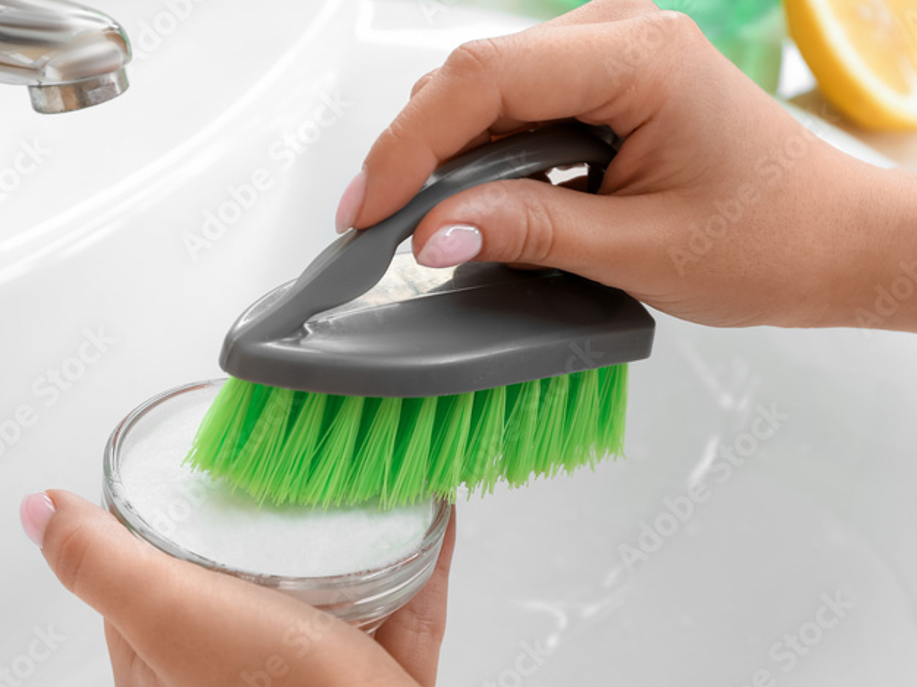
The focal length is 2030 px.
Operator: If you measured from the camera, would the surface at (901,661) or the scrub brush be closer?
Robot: The scrub brush.
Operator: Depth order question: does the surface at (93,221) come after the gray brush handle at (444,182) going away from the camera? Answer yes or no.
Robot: Yes.
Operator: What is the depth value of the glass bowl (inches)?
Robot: 24.3 inches.
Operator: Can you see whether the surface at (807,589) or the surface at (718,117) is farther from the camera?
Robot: The surface at (807,589).
